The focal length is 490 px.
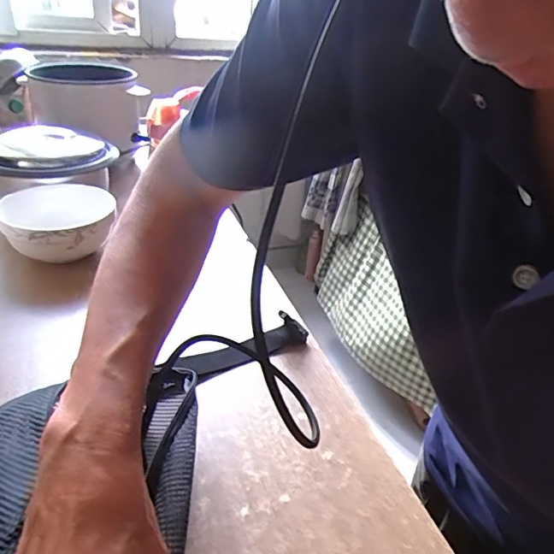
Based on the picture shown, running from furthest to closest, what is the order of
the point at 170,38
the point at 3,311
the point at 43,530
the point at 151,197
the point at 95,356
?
the point at 170,38 > the point at 3,311 > the point at 151,197 > the point at 95,356 > the point at 43,530

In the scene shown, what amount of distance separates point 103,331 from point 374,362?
3.964ft

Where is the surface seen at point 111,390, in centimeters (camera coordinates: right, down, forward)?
(-9.1, 6.2, 26.8)

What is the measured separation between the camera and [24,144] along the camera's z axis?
2.506 feet

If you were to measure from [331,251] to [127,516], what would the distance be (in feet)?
5.059

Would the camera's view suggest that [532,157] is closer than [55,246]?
Yes

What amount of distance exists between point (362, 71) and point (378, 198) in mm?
67

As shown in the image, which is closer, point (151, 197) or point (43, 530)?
point (43, 530)

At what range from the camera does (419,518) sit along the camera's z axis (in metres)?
0.416

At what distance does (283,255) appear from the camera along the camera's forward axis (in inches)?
83.64

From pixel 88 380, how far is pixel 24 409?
192 millimetres

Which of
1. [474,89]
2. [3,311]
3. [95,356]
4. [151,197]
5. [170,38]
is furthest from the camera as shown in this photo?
[170,38]

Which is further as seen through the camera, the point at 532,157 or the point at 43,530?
the point at 43,530

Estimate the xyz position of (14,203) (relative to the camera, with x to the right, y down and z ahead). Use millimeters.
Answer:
(-364, -102, 675)

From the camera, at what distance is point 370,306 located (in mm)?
1476

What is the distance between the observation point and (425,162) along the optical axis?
9.63 inches

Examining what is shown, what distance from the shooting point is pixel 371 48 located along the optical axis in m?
0.229

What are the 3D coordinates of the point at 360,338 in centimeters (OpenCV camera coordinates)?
(25.4, 18.9, 148.1)

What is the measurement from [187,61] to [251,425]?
142.6 centimetres

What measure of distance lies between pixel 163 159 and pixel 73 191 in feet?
1.583

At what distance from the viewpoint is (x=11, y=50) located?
1146 mm

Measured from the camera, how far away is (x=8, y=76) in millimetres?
1172

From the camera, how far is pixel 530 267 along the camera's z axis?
21.9cm
